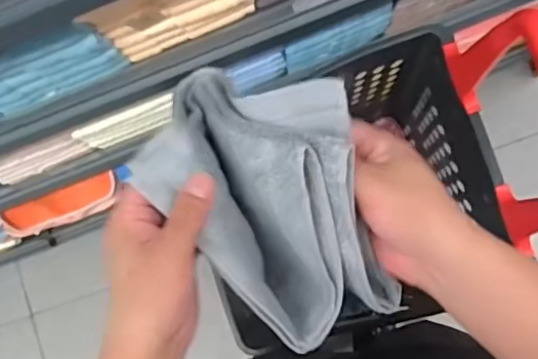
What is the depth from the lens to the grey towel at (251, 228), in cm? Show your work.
Opposite edges: (215, 68), (296, 353)
True size parallel to the image plane ≈ 20.9 cm
Size in the image = sqrt((296 - 215)^2 + (353 - 68)^2) = 296 px
Focal length ≈ 590 px
Depth = focal length * true size / size in the image = 590 * 20.9 / 296 = 41.7 cm
